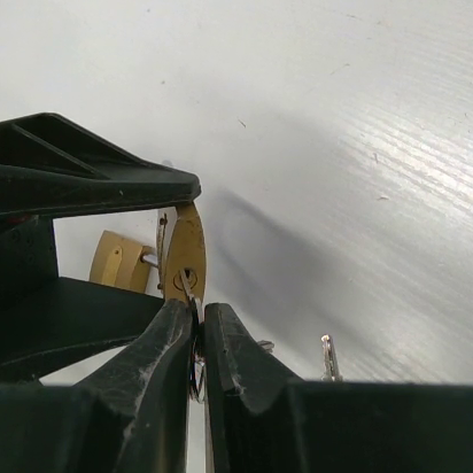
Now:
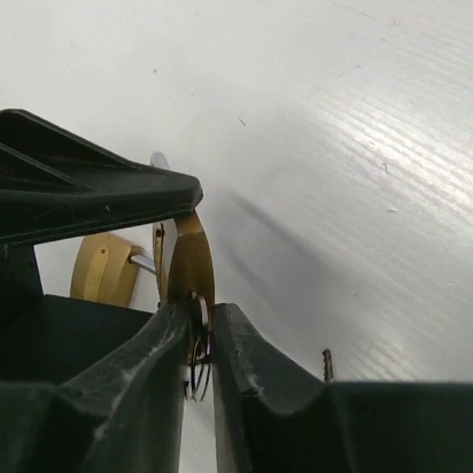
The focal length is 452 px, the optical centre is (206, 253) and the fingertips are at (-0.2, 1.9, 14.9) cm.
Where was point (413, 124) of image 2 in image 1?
[400, 115]
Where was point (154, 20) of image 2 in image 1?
[161, 35]
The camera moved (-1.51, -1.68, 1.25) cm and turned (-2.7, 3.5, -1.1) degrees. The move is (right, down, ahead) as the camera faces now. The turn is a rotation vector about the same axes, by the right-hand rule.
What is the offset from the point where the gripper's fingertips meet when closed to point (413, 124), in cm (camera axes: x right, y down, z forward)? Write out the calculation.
Same point in image 1: (400, 115)
Lens distortion: small
Corrected for the turn = (400, 115) rotated by (2.7, -3.5, 1.1) degrees = (374, 99)
Shift in x = 374 − 413 = -39 px
Pixels from centre = 374 − 206 = 168 px
Depth = (focal length × move right − pixels from centre × move ahead) / shift = (452 × (-1.51) − 168 × 1.25) / (-39) = (-682.52 − 210) / (-39) = -892.52 / (-39) = 22.9 cm
Right of the camera = (x − centre x) × depth / focal length = (413 − 206) × 22.9 / 452 = 10.5 cm
Down from the camera = (y − centre y) × depth / focal length = (124 − 253) × 22.9 / 452 = -6.5 cm
Offset = (right, down, depth) − fingertips = (10.5, -6.5, 22.9) − (-0.2, 1.9, 14.9) = (10.7, -8.4, 8.0) cm
Would closing now pinch that exact spot? no
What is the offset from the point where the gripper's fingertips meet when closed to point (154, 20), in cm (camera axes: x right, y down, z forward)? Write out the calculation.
Same point in image 1: (161, 35)
Lens distortion: small
Corrected for the turn = (161, 35) rotated by (2.7, -3.5, 1.1) degrees = (136, 5)
Shift in x = 136 − 154 = -18 px
Pixels from centre = 136 − 206 = -70 px
Depth = (focal length × move right − pixels from centre × move ahead) / shift = (452 × (-1.51) − (-70) × 1.25) / (-18) = (-682.52 − (-87.5)) / (-18) = -595.02 / (-18) = 33.1 cm
Right of the camera ≈ -3.8 cm
Down from the camera ≈ -17.3 cm
Offset = (right, down, depth) − fingertips = (-3.8, -17.3, 33.1) − (-0.2, 1.9, 14.9) = (-3.6, -19.2, 18.2) cm
Would closing now pinch that exact spot? no
